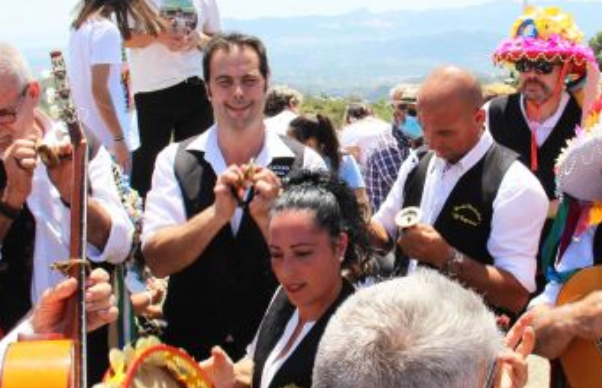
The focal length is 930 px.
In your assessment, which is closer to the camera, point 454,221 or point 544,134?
point 454,221

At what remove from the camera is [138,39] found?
21.6 ft

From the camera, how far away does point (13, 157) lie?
343 cm

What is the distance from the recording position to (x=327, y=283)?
3013 mm

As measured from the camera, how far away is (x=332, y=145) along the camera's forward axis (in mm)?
6241

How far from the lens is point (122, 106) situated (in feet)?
21.0

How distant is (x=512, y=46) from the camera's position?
16.5 feet

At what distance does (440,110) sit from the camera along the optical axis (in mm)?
3828

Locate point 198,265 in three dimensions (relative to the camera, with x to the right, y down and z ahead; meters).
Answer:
(-0.41, 0.29, 3.80)

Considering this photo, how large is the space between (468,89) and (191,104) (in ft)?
11.2

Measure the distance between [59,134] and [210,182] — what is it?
0.67 m

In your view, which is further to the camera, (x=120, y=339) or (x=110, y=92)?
(x=110, y=92)

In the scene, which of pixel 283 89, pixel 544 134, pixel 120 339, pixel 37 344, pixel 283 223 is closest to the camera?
pixel 37 344

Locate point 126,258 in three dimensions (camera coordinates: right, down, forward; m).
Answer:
(-0.70, 0.26, 3.77)

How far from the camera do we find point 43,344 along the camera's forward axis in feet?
8.53

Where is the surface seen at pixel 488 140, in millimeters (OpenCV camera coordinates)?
(792, -228, 3888)

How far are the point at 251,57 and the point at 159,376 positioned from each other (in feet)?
5.67

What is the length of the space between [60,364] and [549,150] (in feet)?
10.4

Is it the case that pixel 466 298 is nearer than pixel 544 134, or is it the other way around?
pixel 466 298

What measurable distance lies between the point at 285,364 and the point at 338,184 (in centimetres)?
70

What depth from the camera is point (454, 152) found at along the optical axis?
3857 millimetres

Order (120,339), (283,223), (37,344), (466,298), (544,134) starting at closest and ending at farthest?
1. (466,298)
2. (37,344)
3. (283,223)
4. (120,339)
5. (544,134)

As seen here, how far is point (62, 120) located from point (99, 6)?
9.63 feet
